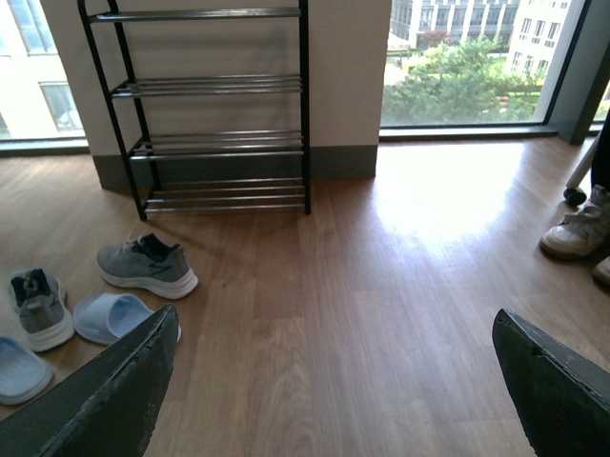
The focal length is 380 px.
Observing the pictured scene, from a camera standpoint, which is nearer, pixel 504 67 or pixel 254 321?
pixel 254 321

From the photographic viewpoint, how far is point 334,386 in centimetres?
66.0

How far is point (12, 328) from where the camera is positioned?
30.47 inches

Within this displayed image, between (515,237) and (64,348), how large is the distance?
1.108 m

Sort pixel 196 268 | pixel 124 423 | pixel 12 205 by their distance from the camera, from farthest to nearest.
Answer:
pixel 12 205
pixel 196 268
pixel 124 423

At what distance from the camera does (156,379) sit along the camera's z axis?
0.086 meters

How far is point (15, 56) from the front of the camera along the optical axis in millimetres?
1420

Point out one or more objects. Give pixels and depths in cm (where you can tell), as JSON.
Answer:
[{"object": "rack", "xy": [214, 114]}, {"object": "shoes", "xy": [148, 266], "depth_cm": 83.1}]

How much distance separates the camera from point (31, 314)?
2.305ft

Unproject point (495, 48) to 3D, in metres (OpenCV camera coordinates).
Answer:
(0.766, -0.748, 1.519)

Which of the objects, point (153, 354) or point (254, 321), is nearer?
point (153, 354)

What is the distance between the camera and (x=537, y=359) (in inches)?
3.21

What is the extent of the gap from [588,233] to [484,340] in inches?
18.52

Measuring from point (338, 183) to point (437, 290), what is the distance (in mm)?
585

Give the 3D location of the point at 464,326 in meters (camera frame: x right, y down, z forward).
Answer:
(0.324, 0.190, 0.768)

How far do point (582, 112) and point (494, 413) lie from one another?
1.456m

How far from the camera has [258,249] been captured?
0.988 meters

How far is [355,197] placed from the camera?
123.5 centimetres
